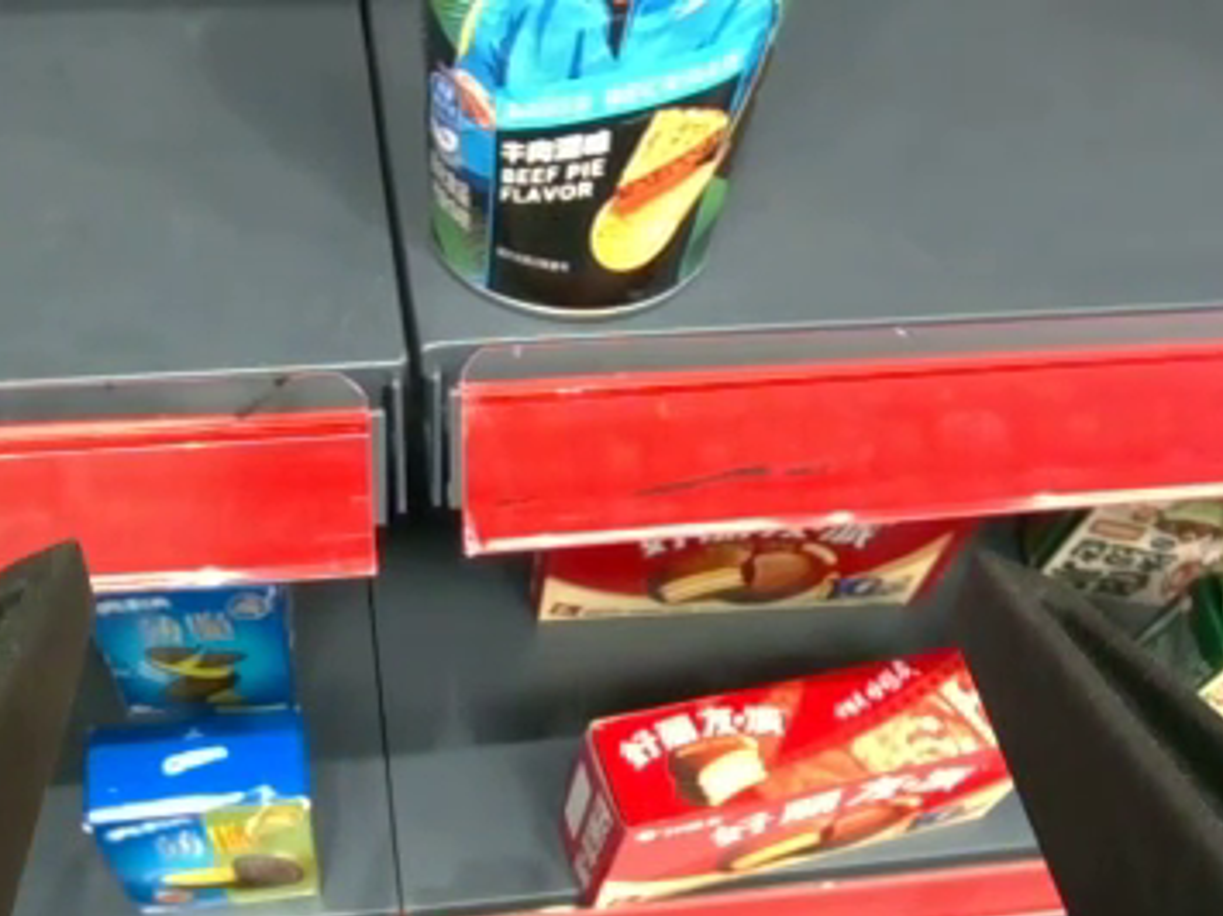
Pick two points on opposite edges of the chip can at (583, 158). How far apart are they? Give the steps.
Actual size ≈ 6.1 cm
Opposite edges: (428, 158), (728, 158)
Apparent size = 728 − 428 = 300 px
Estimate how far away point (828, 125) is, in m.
0.28
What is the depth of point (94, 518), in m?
0.25
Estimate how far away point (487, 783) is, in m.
0.63
